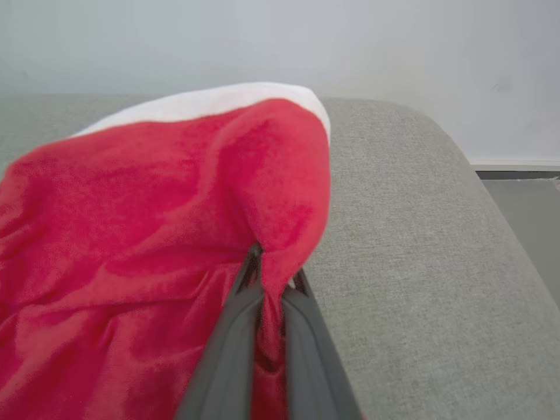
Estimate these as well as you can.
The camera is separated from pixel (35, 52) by 31 centimeters.
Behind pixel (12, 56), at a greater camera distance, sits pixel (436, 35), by 7 centimeters.
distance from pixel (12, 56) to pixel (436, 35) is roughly 52 centimeters
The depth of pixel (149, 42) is 33 centimeters.
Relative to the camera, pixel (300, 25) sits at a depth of 34 centimeters.
